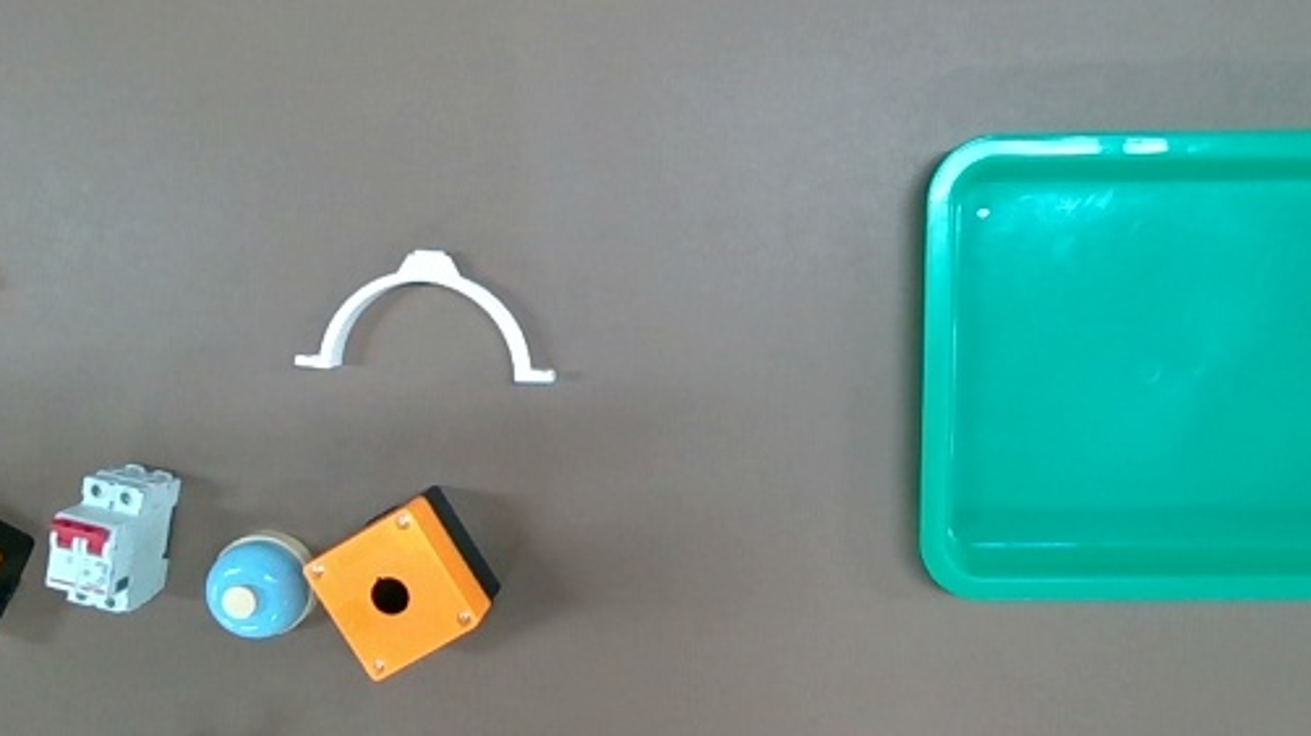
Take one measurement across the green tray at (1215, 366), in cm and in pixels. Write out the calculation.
True size ≈ 26.2 cm
Edges: (1215, 134), (1215, 598)
Apparent size = 598 - 134 = 464 px
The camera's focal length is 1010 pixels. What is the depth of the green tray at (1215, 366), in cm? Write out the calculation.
Distance = focal length · true size / apparent size = 1010 · 26.2 / 464 = 57.0 cm
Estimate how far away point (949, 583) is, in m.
0.59
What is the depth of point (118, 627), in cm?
63.7
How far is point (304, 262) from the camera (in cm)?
59.7
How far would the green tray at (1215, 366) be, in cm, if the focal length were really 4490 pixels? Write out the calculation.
Distance = focal length · true size / apparent size = 4490 · 26.2 / 464 = 253.5 cm
